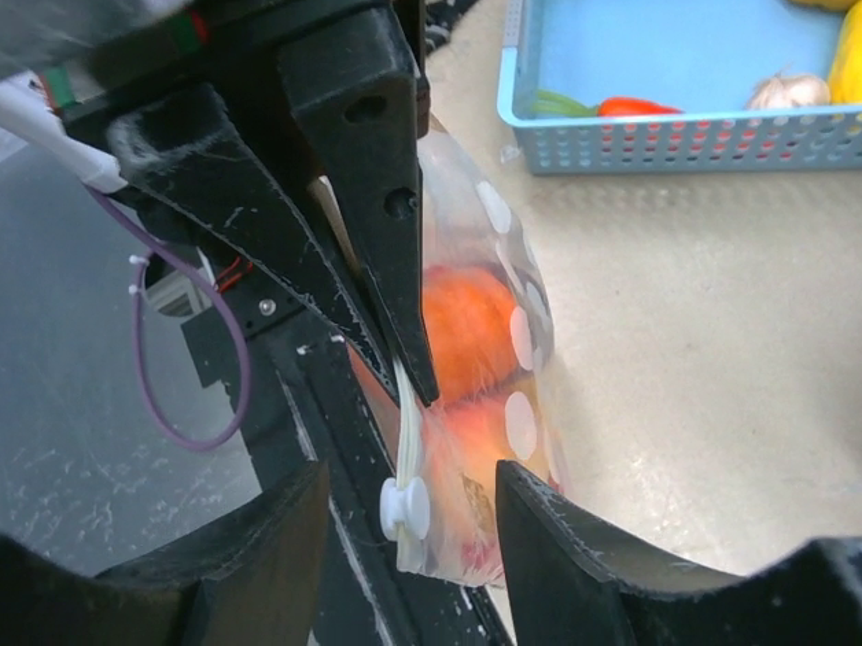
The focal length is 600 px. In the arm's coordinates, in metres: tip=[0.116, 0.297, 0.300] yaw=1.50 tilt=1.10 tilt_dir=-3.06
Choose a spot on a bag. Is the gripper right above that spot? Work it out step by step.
Bag: pixel (481, 427)
Going straight down, the gripper lands at: (422, 476)
Gap right in the picture: about 0.004 m
Gap up in the picture: about 0.025 m
Picture right, in the arm's axes = (cos(yaw), sin(yaw)) = (cos(1.50), sin(1.50)) = (0.071, 0.997)
Picture up, in the arm's axes = (-sin(yaw), cos(yaw)) = (-0.997, 0.071)
Move = gap right * picture right + gap up * picture up = 0.004 * (0.071, 0.997) + 0.025 * (-0.997, 0.071) = (-0.025, 0.006) m
Goal = tip + move = (0.116, 0.297) + (-0.025, 0.006) = (0.091, 0.303) m
Distance to move = sqrt((-0.025)^2 + 0.006^2) = 0.026 m
Lined up (within 0.02 m)? 0.026 >= 0.02, so no
